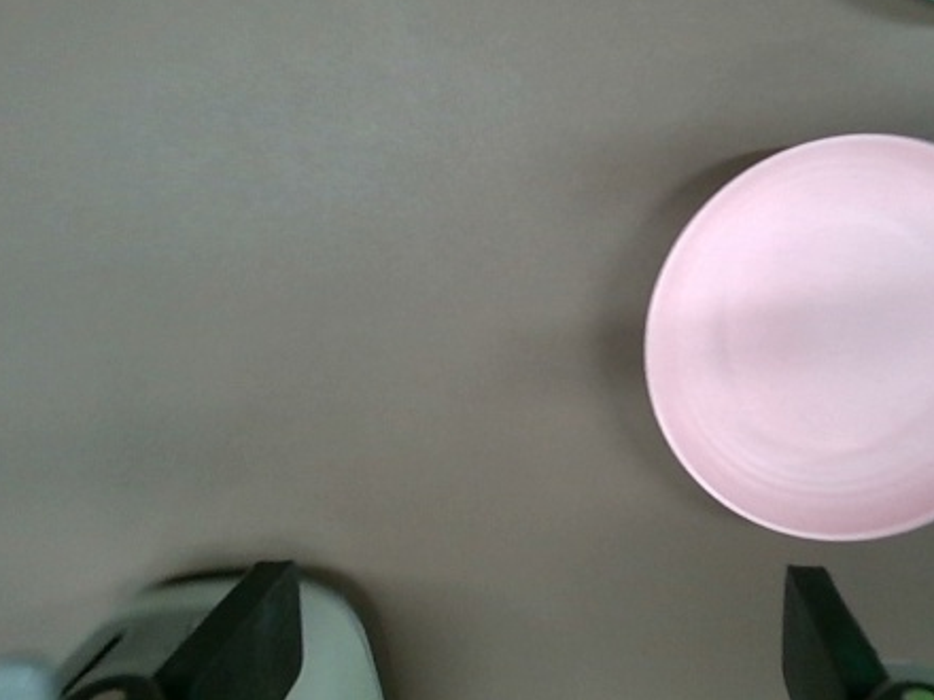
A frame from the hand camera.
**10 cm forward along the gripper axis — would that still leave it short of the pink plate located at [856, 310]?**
yes

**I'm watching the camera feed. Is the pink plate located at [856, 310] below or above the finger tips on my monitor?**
above

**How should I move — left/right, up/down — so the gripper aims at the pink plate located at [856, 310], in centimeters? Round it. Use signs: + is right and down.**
(14, -4)

